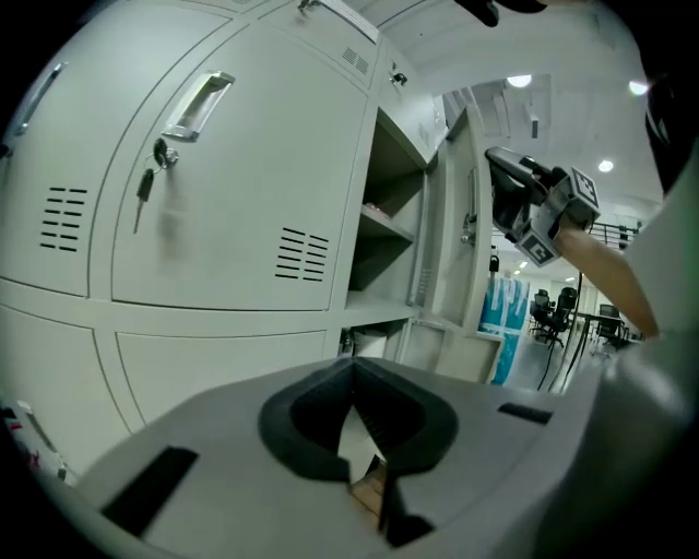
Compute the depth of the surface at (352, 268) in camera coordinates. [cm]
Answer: approx. 68.2 cm
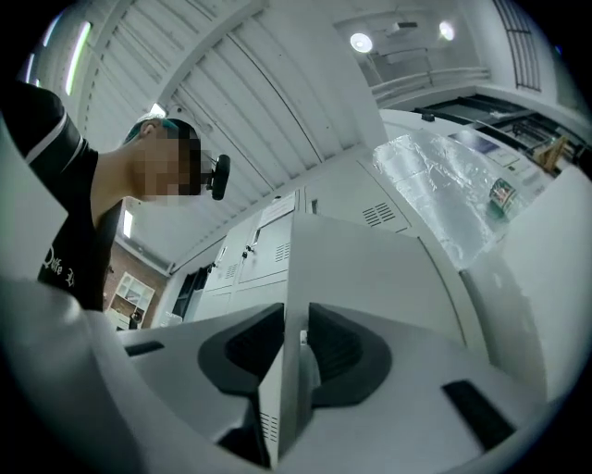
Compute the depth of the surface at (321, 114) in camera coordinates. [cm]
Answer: approx. 117.1 cm
